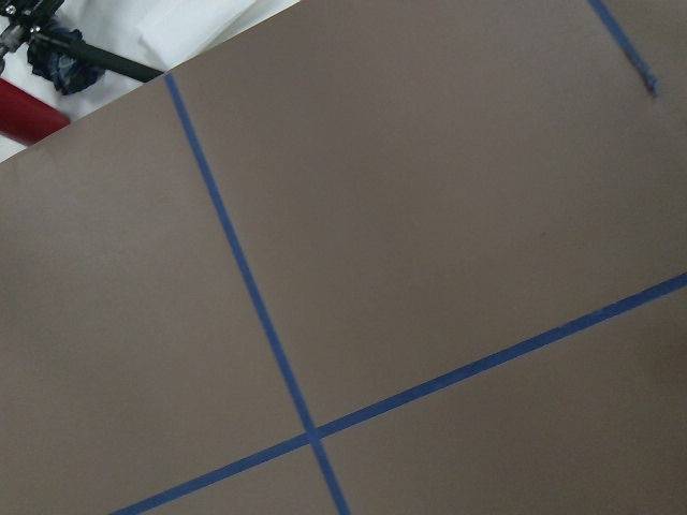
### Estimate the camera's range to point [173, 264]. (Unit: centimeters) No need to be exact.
Close to 49 cm.

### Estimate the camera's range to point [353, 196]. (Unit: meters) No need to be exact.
0.46 m.

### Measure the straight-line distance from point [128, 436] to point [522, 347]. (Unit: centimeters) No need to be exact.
Around 37 cm.

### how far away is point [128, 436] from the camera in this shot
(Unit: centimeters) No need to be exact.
Somewhere near 47 cm.

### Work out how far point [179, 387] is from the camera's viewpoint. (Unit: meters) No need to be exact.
Approximately 0.47 m.

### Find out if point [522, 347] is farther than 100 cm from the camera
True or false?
False

